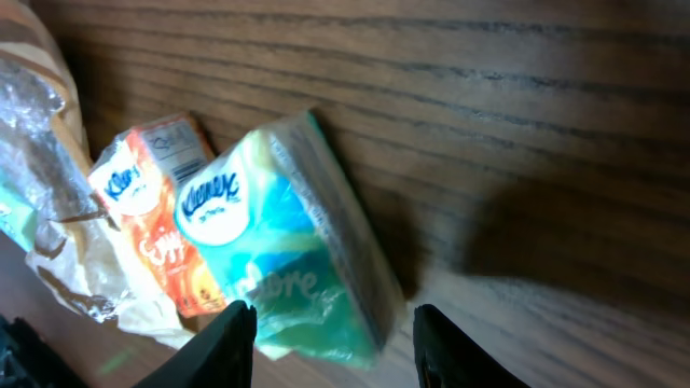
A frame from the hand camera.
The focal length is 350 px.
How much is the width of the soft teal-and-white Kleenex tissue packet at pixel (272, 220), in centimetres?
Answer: 5 centimetres.
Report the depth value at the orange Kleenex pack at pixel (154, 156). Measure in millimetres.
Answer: 122 millimetres.
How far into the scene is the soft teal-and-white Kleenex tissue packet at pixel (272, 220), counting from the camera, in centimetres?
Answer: 9 centimetres.
